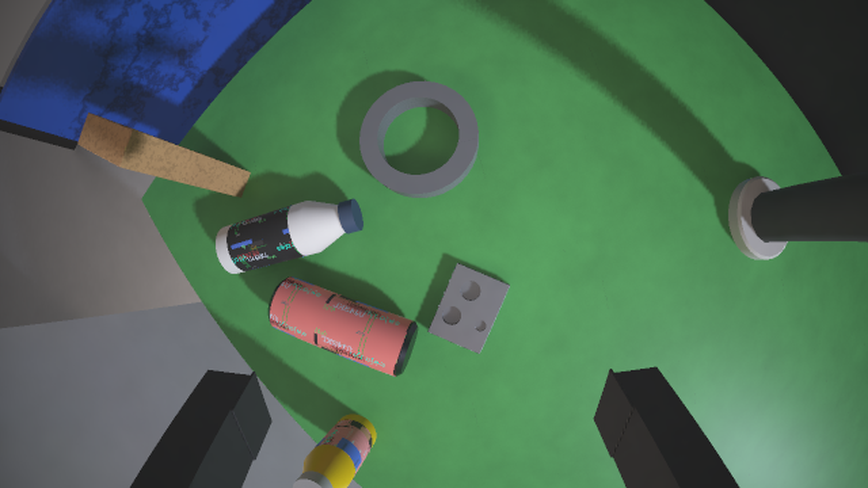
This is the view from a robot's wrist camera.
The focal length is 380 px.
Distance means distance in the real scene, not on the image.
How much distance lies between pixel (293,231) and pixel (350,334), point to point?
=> 10.3 cm
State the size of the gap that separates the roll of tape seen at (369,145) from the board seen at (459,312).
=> 6.6 cm
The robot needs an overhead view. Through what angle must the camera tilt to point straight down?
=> 7°
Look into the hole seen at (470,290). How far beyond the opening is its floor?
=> 0.7 cm
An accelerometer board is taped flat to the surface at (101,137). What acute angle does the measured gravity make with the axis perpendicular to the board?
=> 0°
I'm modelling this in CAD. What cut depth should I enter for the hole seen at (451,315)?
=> 0.8 cm
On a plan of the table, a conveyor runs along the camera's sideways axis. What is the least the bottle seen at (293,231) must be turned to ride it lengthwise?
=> 13°
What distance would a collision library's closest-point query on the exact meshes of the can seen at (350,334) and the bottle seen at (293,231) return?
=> 1.6 cm
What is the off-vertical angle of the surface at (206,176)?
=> 0°
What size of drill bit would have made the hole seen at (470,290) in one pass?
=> 1.8 cm
